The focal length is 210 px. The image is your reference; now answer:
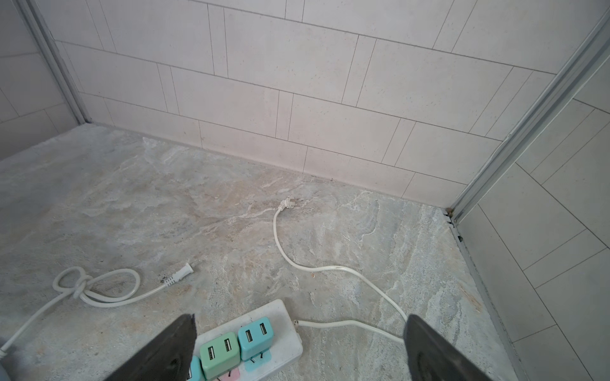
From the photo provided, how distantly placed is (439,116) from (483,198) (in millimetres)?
220

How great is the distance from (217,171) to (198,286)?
0.309 meters

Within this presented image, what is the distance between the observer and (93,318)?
0.310 meters

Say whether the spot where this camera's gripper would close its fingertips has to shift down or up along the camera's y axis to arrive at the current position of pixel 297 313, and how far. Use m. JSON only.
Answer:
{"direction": "down", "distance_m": 0.121}

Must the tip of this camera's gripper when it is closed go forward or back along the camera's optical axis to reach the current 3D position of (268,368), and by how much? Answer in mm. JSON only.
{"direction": "forward", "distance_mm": 192}

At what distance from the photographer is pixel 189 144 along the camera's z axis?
682 millimetres

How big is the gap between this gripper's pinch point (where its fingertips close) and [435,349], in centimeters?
5.2

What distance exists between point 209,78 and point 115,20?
23.7 cm

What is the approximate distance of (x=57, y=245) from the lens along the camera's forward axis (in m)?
0.381

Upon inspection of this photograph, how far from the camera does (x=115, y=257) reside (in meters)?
0.381

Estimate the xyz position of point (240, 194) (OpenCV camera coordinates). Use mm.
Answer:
(-139, -17, 533)

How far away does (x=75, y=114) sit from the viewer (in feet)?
2.210

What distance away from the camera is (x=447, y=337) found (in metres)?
0.360

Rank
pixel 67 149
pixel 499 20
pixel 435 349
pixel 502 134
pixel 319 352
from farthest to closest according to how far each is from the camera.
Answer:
pixel 67 149 > pixel 502 134 > pixel 499 20 > pixel 319 352 > pixel 435 349

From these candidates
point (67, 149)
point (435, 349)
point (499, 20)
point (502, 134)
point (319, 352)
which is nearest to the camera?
point (435, 349)

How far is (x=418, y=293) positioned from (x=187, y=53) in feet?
2.359

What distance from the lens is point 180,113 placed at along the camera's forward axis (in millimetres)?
625

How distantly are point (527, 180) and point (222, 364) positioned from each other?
0.618 meters

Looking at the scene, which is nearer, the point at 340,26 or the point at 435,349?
the point at 435,349

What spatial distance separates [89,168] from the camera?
534mm

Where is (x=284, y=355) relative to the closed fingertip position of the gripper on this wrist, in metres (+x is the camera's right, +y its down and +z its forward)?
(-0.016, 0.148, 0.203)

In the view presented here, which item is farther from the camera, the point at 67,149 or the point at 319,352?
the point at 67,149

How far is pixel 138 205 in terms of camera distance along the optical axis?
0.470 meters

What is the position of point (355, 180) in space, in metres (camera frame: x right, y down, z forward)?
(0.180, -0.061, 0.649)

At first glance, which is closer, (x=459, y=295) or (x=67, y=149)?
(x=459, y=295)

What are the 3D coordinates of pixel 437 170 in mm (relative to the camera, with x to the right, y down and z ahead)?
(387, -80, 583)

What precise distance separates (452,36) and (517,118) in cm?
23.2
